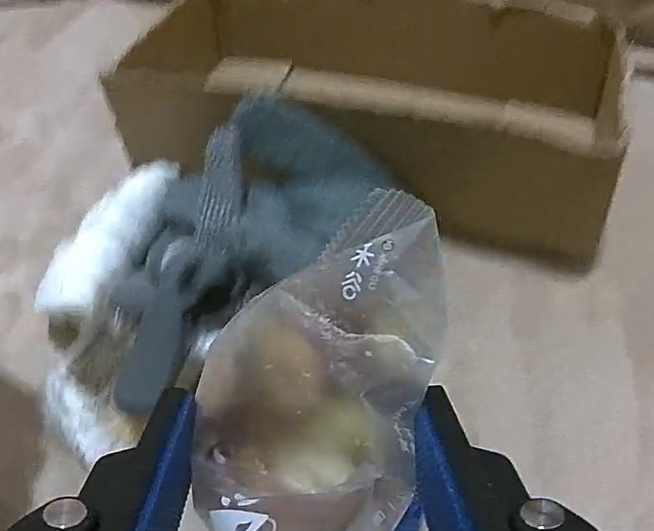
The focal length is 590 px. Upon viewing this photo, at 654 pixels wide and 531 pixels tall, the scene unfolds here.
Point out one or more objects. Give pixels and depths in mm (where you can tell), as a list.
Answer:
- white cloth [109,243]: 242 mm
- open cardboard box [388,97]

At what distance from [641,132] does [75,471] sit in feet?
1.175

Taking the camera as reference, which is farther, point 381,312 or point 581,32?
point 581,32

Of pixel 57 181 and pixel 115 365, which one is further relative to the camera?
pixel 57 181

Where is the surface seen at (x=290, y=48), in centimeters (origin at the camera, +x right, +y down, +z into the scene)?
(-2.3, -13.8, 35.9)

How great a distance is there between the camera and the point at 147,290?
0.719ft

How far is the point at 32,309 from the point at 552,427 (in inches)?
9.55

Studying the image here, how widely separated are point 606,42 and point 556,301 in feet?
0.481

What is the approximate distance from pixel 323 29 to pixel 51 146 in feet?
0.625

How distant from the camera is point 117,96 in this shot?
11.01 inches

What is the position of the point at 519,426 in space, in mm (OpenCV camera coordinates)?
(74, 62, 214)

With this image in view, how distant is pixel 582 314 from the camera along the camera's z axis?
0.795 ft

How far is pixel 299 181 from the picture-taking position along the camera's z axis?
0.813ft

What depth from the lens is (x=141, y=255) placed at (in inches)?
9.86

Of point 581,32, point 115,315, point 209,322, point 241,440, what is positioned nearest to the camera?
point 241,440

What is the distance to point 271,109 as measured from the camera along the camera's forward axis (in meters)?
0.236

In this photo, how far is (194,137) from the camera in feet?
0.929

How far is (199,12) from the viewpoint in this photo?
339 mm
